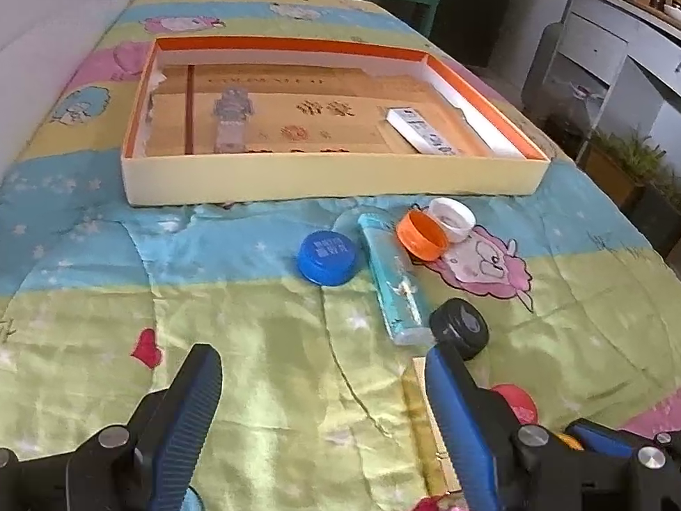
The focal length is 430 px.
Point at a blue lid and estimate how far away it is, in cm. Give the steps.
Pixel: (328, 255)
Edge pixels: (298, 250), (355, 266)
Size in the image = sqrt((355 - 298)^2 + (266 - 250)^2) = 59 px
Physical size ≈ 2.9 cm
Distance = focal length * physical size / size in the image = 430 * 2.9 / 59 = 21.1 cm
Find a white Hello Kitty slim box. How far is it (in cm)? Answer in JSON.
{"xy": [231, 117], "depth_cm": 27.7}
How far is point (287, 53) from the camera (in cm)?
40.9
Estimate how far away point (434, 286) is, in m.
0.224
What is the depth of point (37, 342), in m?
0.155
